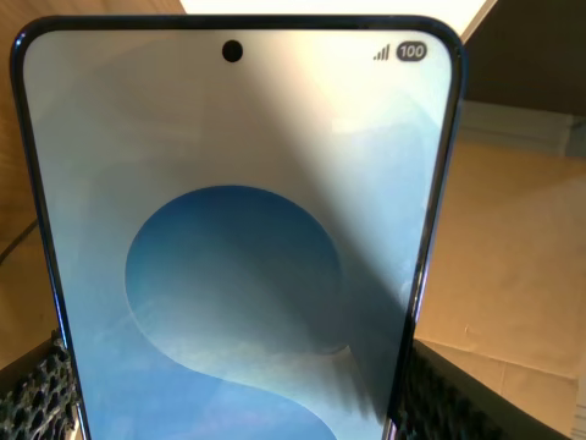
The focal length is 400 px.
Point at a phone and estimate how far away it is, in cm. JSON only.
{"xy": [238, 136], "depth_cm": 7.1}
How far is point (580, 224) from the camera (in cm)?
72.6
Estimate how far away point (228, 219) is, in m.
0.078
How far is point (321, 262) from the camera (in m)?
0.080
